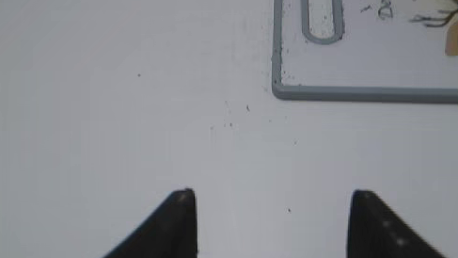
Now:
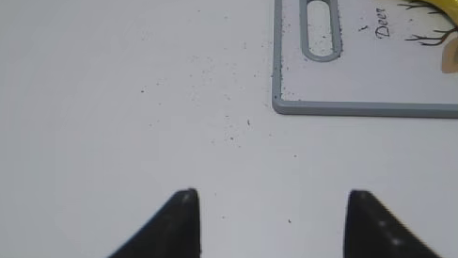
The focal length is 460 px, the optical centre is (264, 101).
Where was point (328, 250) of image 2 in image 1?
[328, 239]
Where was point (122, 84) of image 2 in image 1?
[118, 67]
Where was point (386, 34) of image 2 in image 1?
[390, 14]
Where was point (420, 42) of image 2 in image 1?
[424, 23]
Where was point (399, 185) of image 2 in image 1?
[400, 173]
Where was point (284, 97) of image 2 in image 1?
[284, 81]
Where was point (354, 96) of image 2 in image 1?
[355, 80]
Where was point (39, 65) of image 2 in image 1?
[33, 47]
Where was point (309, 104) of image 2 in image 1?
[310, 89]
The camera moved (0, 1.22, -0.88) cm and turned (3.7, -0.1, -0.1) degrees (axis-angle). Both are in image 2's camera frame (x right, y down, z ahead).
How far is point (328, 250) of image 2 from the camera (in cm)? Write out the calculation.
Match in image 1: (328, 239)
Lens distortion: small
With the camera's turn undone = (328, 239) rotated by (-3.7, 0.1, 0.1) degrees = (330, 272)
Disparity in y = 272 - 250 = 22 px
Pixels from centre = 272 - 101 = 171 px
Depth = (focal length * move down - pixels from centre * move ahead) / disparity = (460 * 1.22 - 171 * (-0.88)) / 22 = (561.2 - (-150.48)) / 22 = 711.68 / 22 = 32.3 cm
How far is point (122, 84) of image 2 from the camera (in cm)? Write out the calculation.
Match in image 1: (118, 67)
Lens distortion: small
With the camera's turn undone = (118, 67) rotated by (-3.7, 0.1, 0.1) degrees = (119, 97)
Disparity in y = 97 - 84 = 13 px
Pixels from centre = 97 - 101 = -4 px
Depth = (focal length * move down - pixels from centre * move ahead) / disparity = (460 * 1.22 - (-4) * (-0.88)) / 13 = (561.2 - 3.52) / 13 = 557.68 / 13 = 42.9 cm
